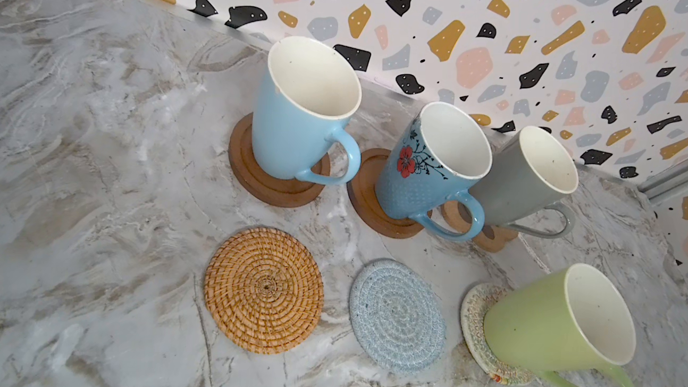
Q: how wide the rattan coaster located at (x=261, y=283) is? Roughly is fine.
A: 10 centimetres
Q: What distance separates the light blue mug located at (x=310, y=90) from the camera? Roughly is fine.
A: 33 centimetres
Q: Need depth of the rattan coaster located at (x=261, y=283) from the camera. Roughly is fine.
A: 32 centimetres
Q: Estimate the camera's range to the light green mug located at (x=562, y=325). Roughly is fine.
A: 30 centimetres
